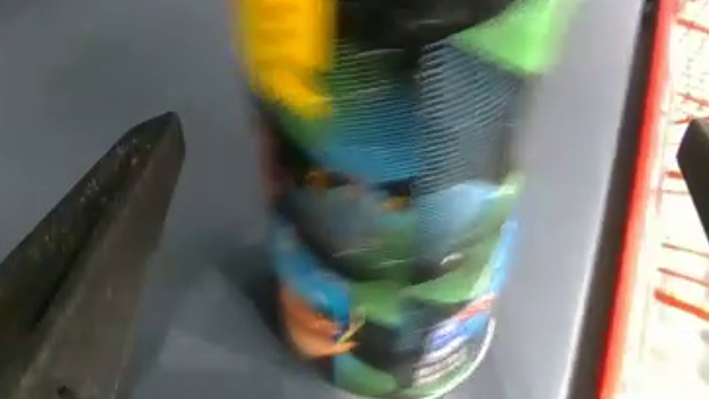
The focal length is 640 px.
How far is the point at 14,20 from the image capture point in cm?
31.0

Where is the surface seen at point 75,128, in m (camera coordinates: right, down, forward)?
(-0.113, -0.029, 0.265)

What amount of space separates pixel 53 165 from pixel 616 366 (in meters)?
0.214

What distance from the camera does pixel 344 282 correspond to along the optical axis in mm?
145

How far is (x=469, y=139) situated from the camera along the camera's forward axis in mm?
114

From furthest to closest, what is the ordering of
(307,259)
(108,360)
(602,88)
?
1. (602,88)
2. (307,259)
3. (108,360)

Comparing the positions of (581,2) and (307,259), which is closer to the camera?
(307,259)

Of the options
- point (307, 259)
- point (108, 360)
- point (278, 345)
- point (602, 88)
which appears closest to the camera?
point (108, 360)

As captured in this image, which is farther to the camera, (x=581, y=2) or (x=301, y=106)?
(x=581, y=2)

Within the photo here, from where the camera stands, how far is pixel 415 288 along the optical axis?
14.4 centimetres

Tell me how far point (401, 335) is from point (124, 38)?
215 millimetres

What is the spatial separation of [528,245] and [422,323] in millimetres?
85

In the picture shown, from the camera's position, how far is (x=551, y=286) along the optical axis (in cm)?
21.5

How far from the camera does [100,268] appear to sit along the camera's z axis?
0.299 feet

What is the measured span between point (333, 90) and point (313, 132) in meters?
0.011

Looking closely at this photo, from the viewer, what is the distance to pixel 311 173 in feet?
0.400

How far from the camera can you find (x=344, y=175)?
0.118 m

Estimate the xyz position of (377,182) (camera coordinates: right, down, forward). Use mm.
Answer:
(5, -3, 118)

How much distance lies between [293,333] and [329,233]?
0.066 m

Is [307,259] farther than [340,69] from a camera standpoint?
Yes

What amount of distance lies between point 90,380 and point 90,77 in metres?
0.225

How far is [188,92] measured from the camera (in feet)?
0.914

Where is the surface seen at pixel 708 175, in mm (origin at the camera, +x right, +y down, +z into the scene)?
(63, -4, 111)
